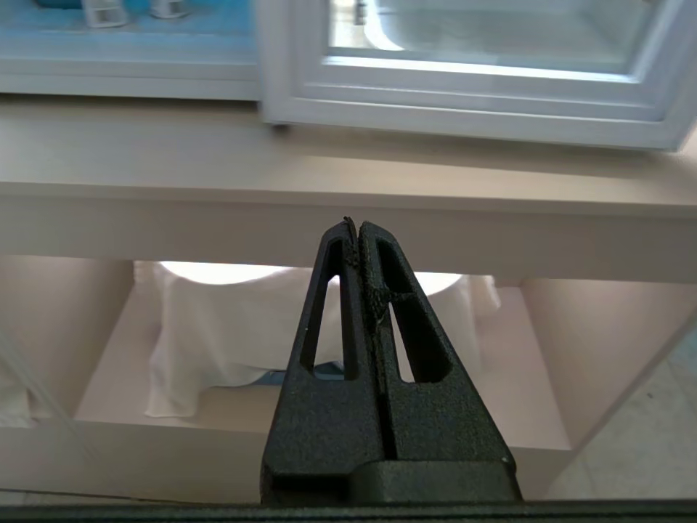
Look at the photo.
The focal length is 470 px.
Compute the depth of pixel (1,351) in camera coordinates. (Unit: centimetres) Answer: 61.7
Compute the depth of the fridge at (99,66) in camera coordinates. (Unit: centimetres) Answer: 46.5
Compute the depth of pixel (122,230) in camera coordinates. (Unit: centimetres) Answer: 44.2
Compute the depth of pixel (94,128) in camera coordinates. (Unit: centimetres) Answer: 46.0
Compute the depth of pixel (226,149) in camera coordinates. (Unit: centimetres) Answer: 44.2
